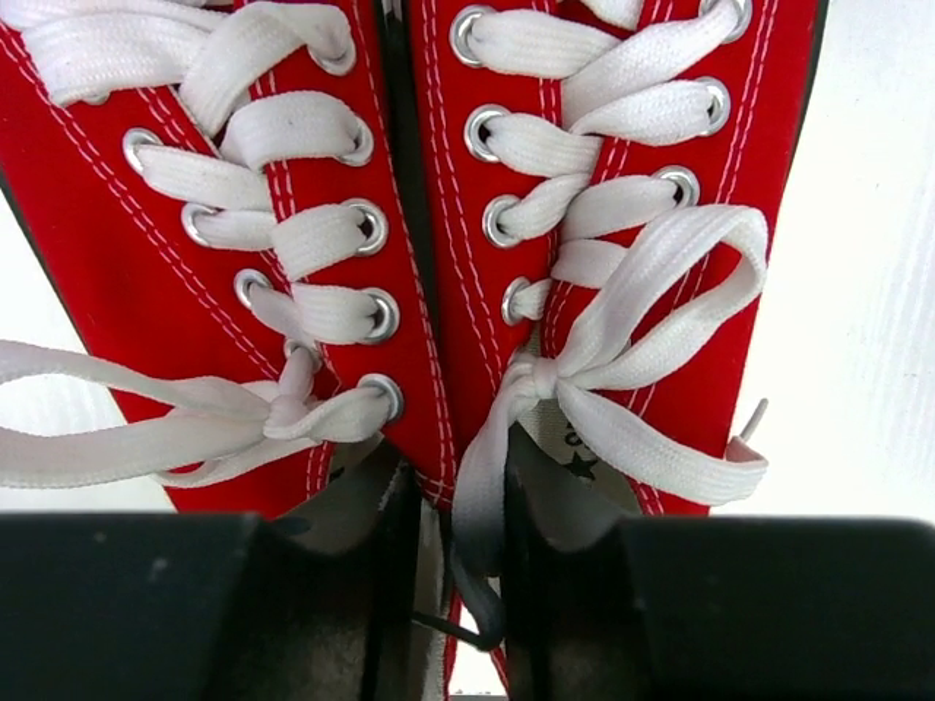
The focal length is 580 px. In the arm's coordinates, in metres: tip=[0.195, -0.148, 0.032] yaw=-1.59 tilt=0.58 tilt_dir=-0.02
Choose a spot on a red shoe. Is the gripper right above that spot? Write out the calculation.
Red shoe: at (212, 222)
Going straight down, the gripper lands at: (456, 424)
Gap right in the picture ≈ -0.046 m
Gap up in the picture ≈ 0.053 m
Picture right, in the arm's axes = (cos(yaw), sin(yaw)) = (cos(-1.59), sin(-1.59)) = (-0.019, -1.000)
Picture up, in the arm's axes = (-sin(yaw), cos(yaw)) = (1.000, -0.019)
Move = gap right × picture right + gap up × picture up = -0.046 × (-0.019, -1.000) + 0.053 × (1.000, -0.019) = (0.054, 0.045) m
Goal = tip + move = (0.195, -0.148) + (0.054, 0.045) = (0.249, -0.103) m
Distance to move = √(0.054² + 0.045²) = 0.070 m
Lined up (within 0.02 m)? 0.070 ≥ 0.02, so no
